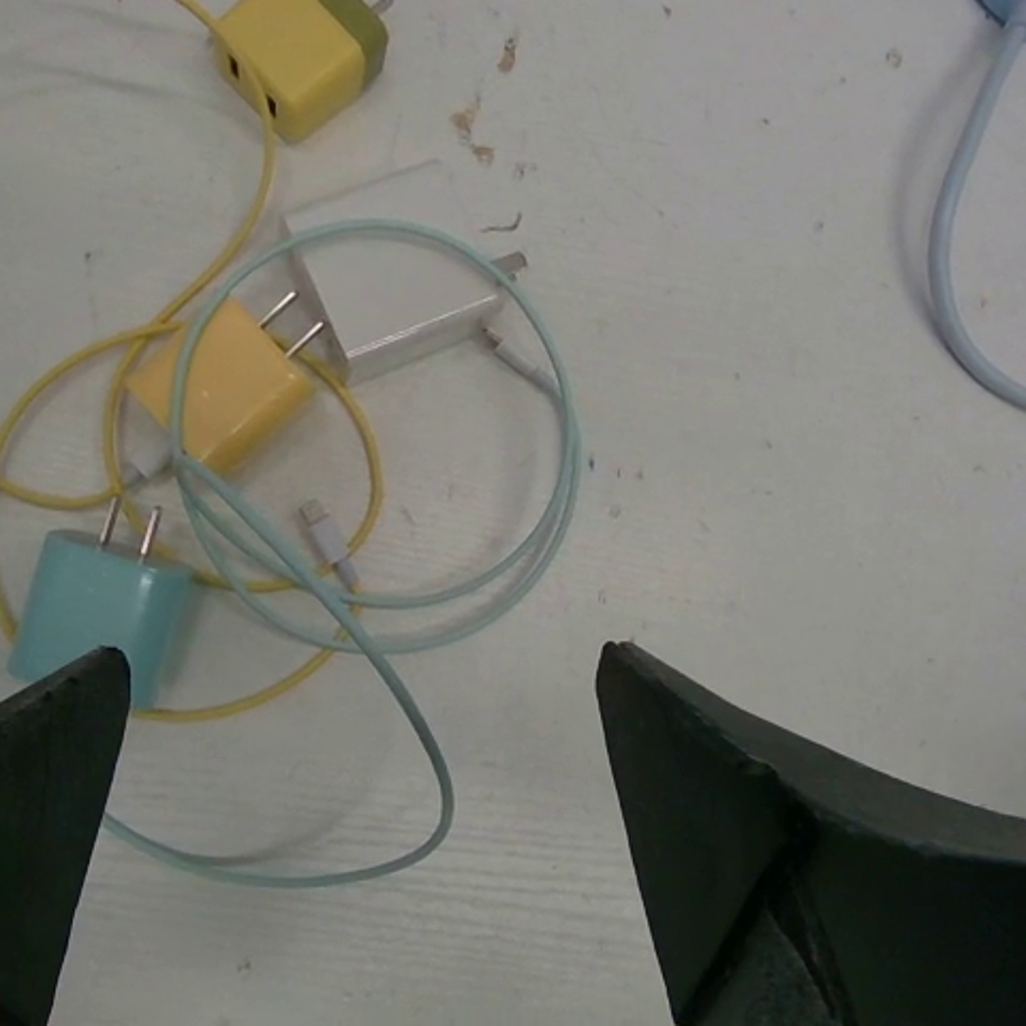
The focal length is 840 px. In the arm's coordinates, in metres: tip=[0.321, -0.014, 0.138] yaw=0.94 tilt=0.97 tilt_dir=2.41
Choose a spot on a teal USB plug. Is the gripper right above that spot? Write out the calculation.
Teal USB plug: pixel (101, 593)
Going straight down, the gripper lands at: (327, 641)
Error right in the picture ≈ -0.065 m
Error up in the picture ≈ 0.014 m
Picture right, in the arm's axes = (cos(yaw), sin(yaw)) = (cos(0.94), sin(0.94)) = (0.590, 0.808)
Picture up, in the arm's axes = (-sin(yaw), cos(yaw)) = (-0.808, 0.590)
Move = error right × picture right + error up × picture up = -0.065 × (0.590, 0.808) + 0.014 × (-0.808, 0.590) = (-0.050, -0.044) m
Target = tip + move = (0.321, -0.014) + (-0.050, -0.044) = (0.271, -0.058) m
Length of the move = √((-0.050)² + (-0.044)²) = 0.067 m
Lined up (within 0.02 m)? 0.067 ≥ 0.02, so no
